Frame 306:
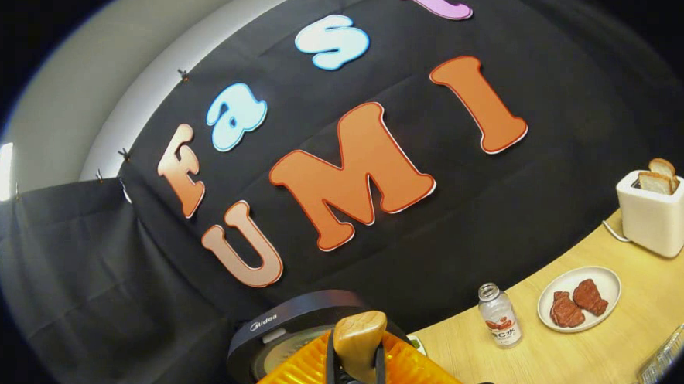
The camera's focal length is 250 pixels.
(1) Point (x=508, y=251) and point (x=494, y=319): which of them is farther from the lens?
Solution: Of point (x=508, y=251) and point (x=494, y=319), the camera is farther from point (x=508, y=251).
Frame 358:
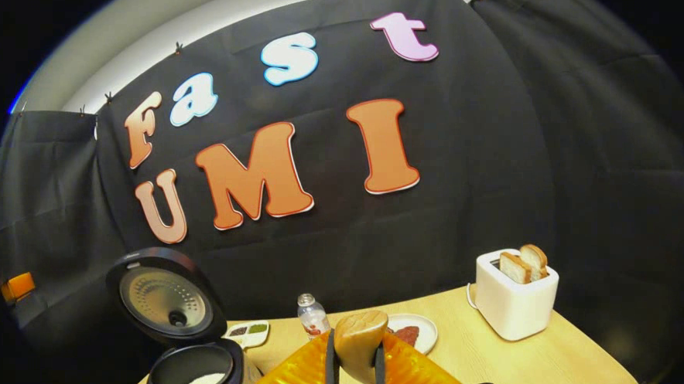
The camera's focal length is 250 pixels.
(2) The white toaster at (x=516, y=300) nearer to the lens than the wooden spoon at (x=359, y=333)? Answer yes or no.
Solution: No.
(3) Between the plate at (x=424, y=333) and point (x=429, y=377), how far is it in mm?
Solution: The distance from point (x=429, y=377) to the plate at (x=424, y=333) is 511 millimetres.
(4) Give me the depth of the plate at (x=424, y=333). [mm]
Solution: Along the camera's viewing axis, the plate at (x=424, y=333) is 465 millimetres out.
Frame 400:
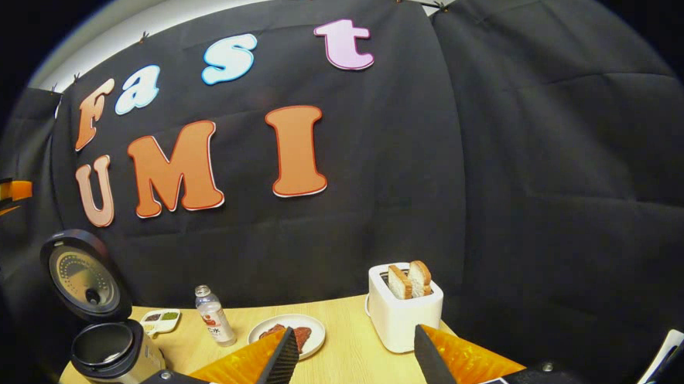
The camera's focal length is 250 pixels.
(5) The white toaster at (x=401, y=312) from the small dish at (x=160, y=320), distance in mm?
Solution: The actual distance between the white toaster at (x=401, y=312) and the small dish at (x=160, y=320) is close to 787 millimetres.
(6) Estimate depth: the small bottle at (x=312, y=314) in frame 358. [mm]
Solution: The camera sees the small bottle at (x=312, y=314) in frame 358 at a depth of 477 millimetres.
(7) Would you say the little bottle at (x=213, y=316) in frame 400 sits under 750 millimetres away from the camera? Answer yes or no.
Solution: Yes.
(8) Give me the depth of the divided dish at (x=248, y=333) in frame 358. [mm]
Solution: The depth of the divided dish at (x=248, y=333) in frame 358 is 630 millimetres.
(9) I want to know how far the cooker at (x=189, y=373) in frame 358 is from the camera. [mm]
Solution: The depth of the cooker at (x=189, y=373) in frame 358 is 315 millimetres.
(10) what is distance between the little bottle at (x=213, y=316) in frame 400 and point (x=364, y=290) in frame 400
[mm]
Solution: Measured point to point, the little bottle at (x=213, y=316) in frame 400 and point (x=364, y=290) in frame 400 are 505 millimetres apart.
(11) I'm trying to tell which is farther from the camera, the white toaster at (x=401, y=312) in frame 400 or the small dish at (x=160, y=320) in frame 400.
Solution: As for the white toaster at (x=401, y=312) in frame 400 and the small dish at (x=160, y=320) in frame 400, the farther away is the small dish.
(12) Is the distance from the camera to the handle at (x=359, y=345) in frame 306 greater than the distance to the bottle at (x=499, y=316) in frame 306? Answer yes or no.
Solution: No.
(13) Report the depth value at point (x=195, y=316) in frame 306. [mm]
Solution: From the lens, point (x=195, y=316) in frame 306 is about 735 millimetres away.
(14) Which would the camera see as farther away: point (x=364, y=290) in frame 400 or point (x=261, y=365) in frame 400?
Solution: Of point (x=364, y=290) in frame 400 and point (x=261, y=365) in frame 400, the camera is farther from point (x=364, y=290) in frame 400.
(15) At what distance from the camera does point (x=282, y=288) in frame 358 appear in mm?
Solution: The distance between the lens and point (x=282, y=288) in frame 358 is 754 millimetres.
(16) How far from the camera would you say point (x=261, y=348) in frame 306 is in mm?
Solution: From where the picture was taken, point (x=261, y=348) in frame 306 is about 200 millimetres away.
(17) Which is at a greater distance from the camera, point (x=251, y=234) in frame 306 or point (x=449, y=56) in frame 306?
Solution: Between point (x=251, y=234) in frame 306 and point (x=449, y=56) in frame 306, the more distant from the lens is point (x=251, y=234) in frame 306.
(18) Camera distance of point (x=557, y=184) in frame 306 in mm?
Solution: The distance between the lens and point (x=557, y=184) in frame 306 is 486 millimetres.
